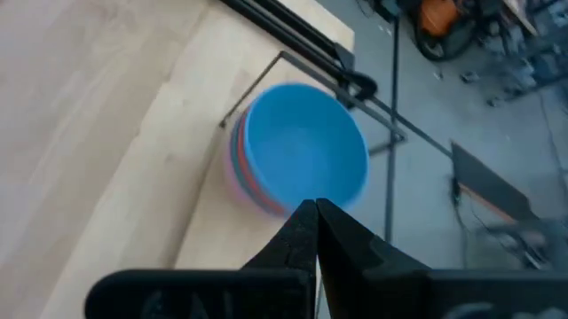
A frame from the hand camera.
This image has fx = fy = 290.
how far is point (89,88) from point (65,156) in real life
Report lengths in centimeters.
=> 9.3 cm
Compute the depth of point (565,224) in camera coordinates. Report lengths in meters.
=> 1.897 m
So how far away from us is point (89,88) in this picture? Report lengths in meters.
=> 0.354 m
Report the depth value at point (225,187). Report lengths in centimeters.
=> 36.2 cm
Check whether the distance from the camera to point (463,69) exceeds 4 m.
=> No
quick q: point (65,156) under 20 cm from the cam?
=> No
